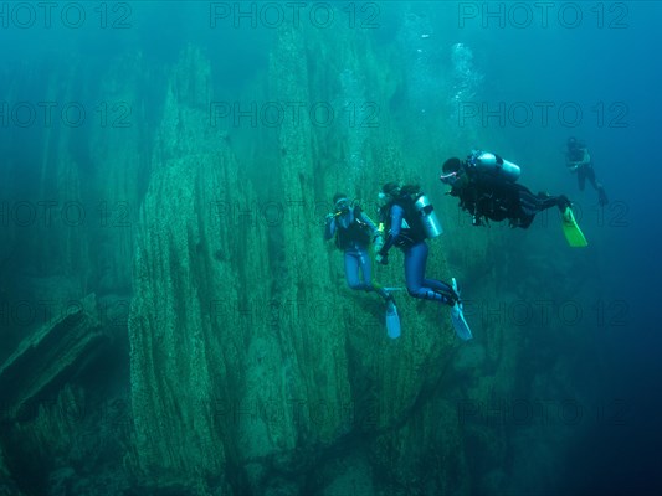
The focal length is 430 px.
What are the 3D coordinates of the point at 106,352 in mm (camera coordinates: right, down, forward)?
(-5856, 2734, 11250)

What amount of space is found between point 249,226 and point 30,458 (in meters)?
7.73

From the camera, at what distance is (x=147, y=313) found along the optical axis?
987cm

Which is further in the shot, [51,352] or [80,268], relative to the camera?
[80,268]

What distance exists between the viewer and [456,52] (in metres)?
19.4

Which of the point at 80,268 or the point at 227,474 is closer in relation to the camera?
the point at 227,474

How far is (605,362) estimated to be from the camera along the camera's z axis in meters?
20.1

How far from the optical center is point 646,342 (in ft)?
79.9

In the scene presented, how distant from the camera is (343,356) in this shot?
10.6 metres

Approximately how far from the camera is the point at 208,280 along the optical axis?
10590 millimetres

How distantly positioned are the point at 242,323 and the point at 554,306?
45.8 feet

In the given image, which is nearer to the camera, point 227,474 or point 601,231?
point 227,474

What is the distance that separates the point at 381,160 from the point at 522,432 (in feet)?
38.6

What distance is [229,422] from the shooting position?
33.7ft

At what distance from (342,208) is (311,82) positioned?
6309 millimetres

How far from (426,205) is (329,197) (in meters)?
4.90

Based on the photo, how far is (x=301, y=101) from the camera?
11.9m

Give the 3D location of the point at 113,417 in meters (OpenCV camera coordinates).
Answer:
(-5.62, 4.39, 11.17)

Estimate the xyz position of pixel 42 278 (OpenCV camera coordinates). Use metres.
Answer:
(-8.72, 0.92, 13.07)

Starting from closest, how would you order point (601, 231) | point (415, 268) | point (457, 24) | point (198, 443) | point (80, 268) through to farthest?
1. point (415, 268)
2. point (198, 443)
3. point (80, 268)
4. point (457, 24)
5. point (601, 231)

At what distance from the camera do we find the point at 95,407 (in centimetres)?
1127

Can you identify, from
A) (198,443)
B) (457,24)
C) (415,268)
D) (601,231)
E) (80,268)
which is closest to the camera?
(415,268)

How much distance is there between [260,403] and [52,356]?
5.20 meters
